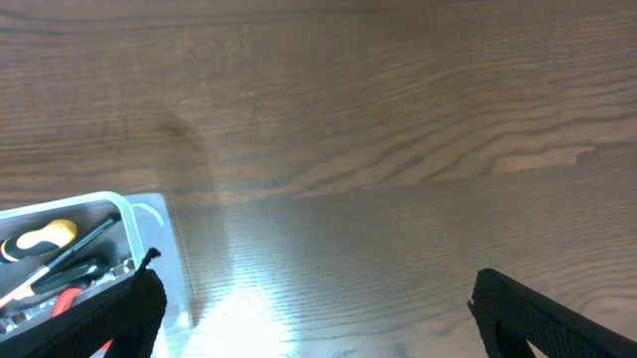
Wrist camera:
The container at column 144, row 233 — how far ahead of the fingertips along the approach axis (cm)?
22.0
How far must the jaws travel forward to reach the level of the screwdriver at column 36, row 243 (cm)?
18.5
what's the side-to-side gap from the fingers to the container
I need it in cm. Count right as positive.
-18.7
If the gripper were to line up with the screwdriver at column 36, row 243, would it shift left or right?
left
